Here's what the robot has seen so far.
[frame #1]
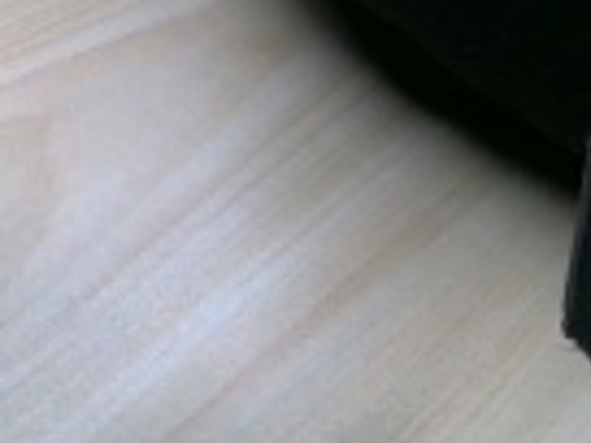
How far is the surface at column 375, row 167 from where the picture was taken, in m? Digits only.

0.188

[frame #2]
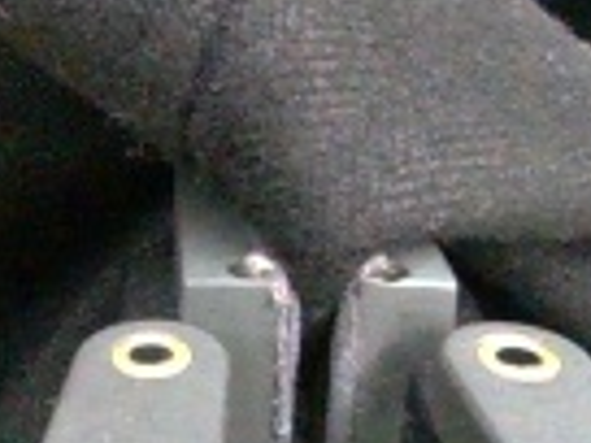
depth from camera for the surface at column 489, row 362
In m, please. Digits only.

0.077

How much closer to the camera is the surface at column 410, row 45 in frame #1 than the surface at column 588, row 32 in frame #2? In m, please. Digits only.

1.231

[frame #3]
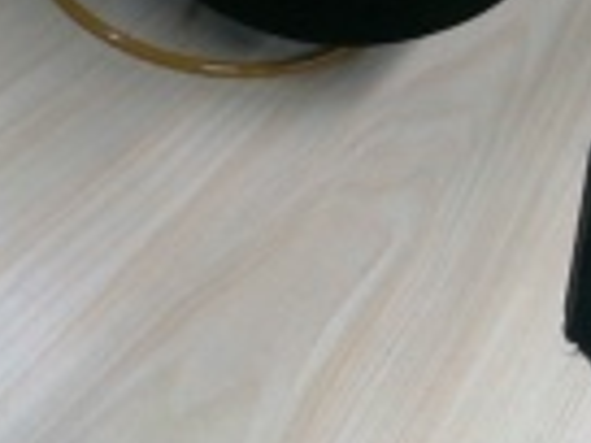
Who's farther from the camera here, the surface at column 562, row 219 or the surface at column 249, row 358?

surface at column 562, row 219

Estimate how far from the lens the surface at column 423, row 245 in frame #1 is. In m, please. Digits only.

0.179

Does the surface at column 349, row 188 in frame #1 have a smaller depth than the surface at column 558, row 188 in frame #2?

No

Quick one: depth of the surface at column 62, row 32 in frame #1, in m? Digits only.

0.192

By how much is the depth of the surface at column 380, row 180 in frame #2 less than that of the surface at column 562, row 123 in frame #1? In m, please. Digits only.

0.087

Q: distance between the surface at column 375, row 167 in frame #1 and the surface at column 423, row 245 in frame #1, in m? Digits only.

0.019

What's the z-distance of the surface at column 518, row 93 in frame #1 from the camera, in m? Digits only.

0.174

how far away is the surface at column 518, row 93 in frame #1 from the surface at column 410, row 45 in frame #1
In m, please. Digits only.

0.040

